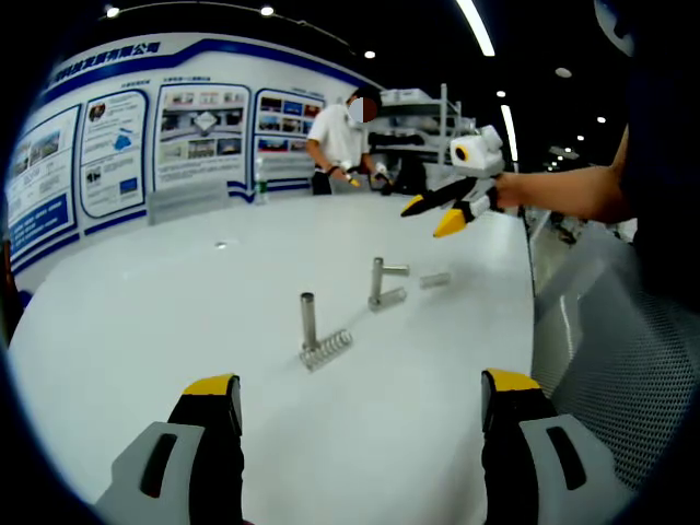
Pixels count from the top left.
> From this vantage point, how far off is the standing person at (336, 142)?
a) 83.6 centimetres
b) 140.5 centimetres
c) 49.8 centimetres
b) 140.5 centimetres
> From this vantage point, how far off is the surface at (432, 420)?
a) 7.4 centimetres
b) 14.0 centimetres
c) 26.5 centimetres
b) 14.0 centimetres
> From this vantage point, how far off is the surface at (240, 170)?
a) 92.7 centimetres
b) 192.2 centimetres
b) 192.2 centimetres
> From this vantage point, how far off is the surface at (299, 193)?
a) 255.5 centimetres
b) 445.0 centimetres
a) 255.5 centimetres
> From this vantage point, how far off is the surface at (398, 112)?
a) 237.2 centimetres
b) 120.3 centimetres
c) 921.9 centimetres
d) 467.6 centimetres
a) 237.2 centimetres
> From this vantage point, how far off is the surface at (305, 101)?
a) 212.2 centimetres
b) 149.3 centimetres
a) 212.2 centimetres
